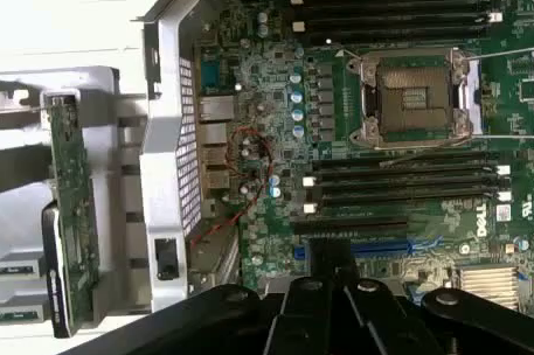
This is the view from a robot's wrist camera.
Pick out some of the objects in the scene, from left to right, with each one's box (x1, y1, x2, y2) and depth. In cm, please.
- green circuit board card: [43, 95, 99, 337]; 31.2 cm
- silver heatsink: [458, 265, 519, 309]; 36.1 cm

